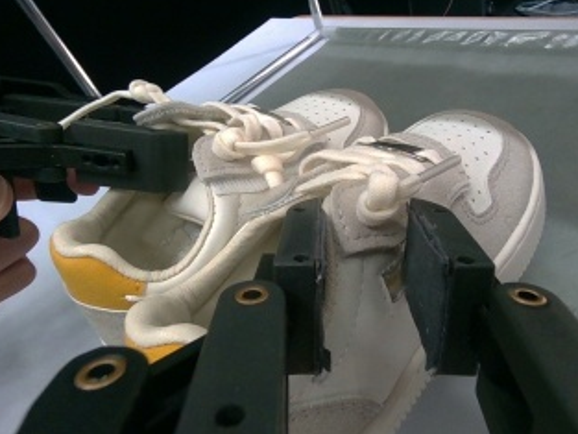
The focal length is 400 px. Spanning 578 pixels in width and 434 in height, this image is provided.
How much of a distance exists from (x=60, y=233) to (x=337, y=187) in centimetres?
9.0

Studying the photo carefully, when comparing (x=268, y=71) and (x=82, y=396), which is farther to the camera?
(x=268, y=71)

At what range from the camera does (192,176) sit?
0.526ft

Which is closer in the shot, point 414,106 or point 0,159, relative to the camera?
point 0,159

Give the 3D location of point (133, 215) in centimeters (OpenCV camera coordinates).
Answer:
(-5.9, -0.1, 15.9)

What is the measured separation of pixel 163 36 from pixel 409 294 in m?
1.066

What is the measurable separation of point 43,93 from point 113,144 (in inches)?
3.23

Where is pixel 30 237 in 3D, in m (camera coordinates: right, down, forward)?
(-0.122, 0.010, 0.202)

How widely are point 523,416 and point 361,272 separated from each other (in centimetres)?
5.1

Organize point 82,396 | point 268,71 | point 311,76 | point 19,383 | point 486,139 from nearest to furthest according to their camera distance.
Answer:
point 82,396, point 486,139, point 19,383, point 311,76, point 268,71

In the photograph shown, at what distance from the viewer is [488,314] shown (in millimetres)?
67

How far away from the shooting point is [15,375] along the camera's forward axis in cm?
25.2

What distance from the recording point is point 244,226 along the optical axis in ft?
0.399

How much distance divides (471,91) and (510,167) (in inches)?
7.33

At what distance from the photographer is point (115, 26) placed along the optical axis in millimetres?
928

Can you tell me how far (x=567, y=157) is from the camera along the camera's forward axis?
214 mm

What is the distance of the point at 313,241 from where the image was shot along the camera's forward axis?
0.269 feet

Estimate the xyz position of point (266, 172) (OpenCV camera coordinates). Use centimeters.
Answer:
(-0.7, -1.6, 14.3)

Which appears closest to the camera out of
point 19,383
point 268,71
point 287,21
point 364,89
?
point 19,383

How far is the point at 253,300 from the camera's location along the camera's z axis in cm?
6.9

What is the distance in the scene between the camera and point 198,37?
1053 mm

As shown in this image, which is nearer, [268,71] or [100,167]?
[100,167]

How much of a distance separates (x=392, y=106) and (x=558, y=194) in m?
0.149
